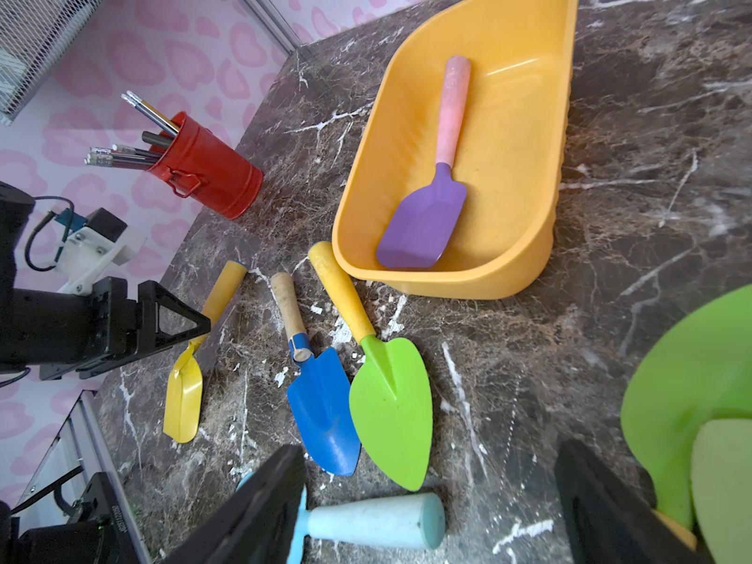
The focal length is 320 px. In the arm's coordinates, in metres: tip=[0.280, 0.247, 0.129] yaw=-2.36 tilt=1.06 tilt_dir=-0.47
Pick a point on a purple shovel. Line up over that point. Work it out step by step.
Purple shovel: at (423, 224)
Spot straight below the gripper: (523, 468)
Gap right in the image ≈ -0.054 m
Gap up in the image ≈ 0.171 m
Image right, in the arm's axes = (cos(yaw), sin(yaw)) = (cos(-2.36), sin(-2.36)) = (-0.710, -0.704)
Image up, in the arm's axes = (-sin(yaw), cos(yaw)) = (0.704, -0.710)
Move = gap right × image right + gap up × image up = -0.054 × (-0.710, -0.704) + 0.171 × (0.704, -0.710) = (0.159, -0.083) m
Goal = tip + move = (0.280, 0.247) + (0.159, -0.083) = (0.439, 0.164) m
Distance to move = √(0.159² + (-0.083)²) = 0.179 m
Lined up to begin with (within 0.02 m)? 0.179 ≥ 0.02, so no
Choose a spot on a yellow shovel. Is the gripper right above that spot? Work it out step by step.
Yellow shovel: at (184, 380)
Spot straight below the gripper: (523, 468)
Gap right in the image ≈ -0.362 m
Gap up in the image ≈ 0.079 m
Image right, in the arm's axes = (cos(yaw), sin(yaw)) = (cos(-2.36), sin(-2.36)) = (-0.710, -0.704)
Image up, in the arm's axes = (-sin(yaw), cos(yaw)) = (0.704, -0.710)
Move = gap right × image right + gap up × image up = -0.362 × (-0.710, -0.704) + 0.079 × (0.704, -0.710) = (0.313, 0.199) m
Goal = tip + move = (0.280, 0.247) + (0.313, 0.199) = (0.593, 0.446) m
Distance to move = √(0.313² + 0.199²) = 0.371 m
Lined up (within 0.02 m)? 0.371 ≥ 0.02, so no
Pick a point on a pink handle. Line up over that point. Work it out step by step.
Pink handle: at (457, 73)
Spot straight below the gripper: (523, 468)
Gap right in the image ≈ -0.005 m
Gap up in the image ≈ 0.295 m
Image right, in the arm's axes = (cos(yaw), sin(yaw)) = (cos(-2.36), sin(-2.36)) = (-0.710, -0.704)
Image up, in the arm's axes = (-sin(yaw), cos(yaw)) = (0.704, -0.710)
Move = gap right × image right + gap up × image up = -0.005 × (-0.710, -0.704) + 0.295 × (0.704, -0.710) = (0.211, -0.206) m
Goal = tip + move = (0.280, 0.247) + (0.211, -0.206) = (0.491, 0.041) m
Distance to move = √(0.211² + (-0.206)²) = 0.295 m
Lined up to begin with (within 0.02 m)? 0.295 ≥ 0.02, so no
